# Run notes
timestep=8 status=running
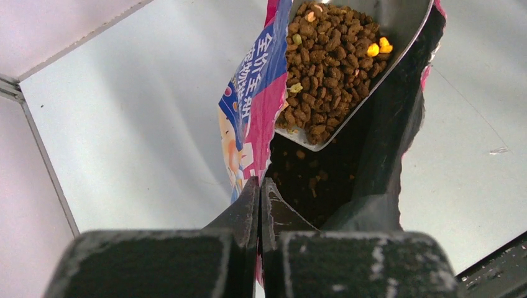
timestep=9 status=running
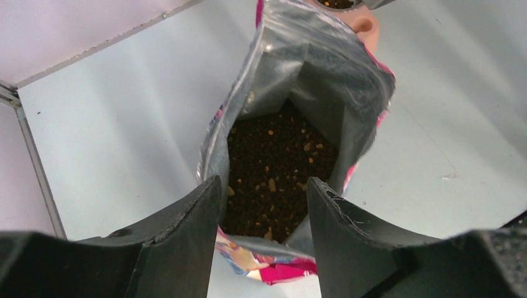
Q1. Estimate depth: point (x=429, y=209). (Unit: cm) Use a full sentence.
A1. The camera is separated from point (x=429, y=209) by 46.7cm.

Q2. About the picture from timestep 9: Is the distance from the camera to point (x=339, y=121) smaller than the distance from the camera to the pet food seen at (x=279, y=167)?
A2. Yes.

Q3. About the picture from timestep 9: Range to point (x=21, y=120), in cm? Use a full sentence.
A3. From where the picture was taken, point (x=21, y=120) is about 54.9cm away.

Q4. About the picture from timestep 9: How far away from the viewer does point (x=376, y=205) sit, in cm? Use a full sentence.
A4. Looking through the camera, point (x=376, y=205) is about 47.3cm away.

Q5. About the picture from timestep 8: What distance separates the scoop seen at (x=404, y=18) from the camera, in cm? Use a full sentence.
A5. From where the picture was taken, the scoop seen at (x=404, y=18) is about 18.7cm away.

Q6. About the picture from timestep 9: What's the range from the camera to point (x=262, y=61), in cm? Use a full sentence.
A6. The camera's distance to point (x=262, y=61) comes out to 29.0cm.

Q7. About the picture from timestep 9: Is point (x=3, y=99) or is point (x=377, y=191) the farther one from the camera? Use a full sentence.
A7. Measured from the camera, the farther of point (x=3, y=99) and point (x=377, y=191) is point (x=3, y=99).

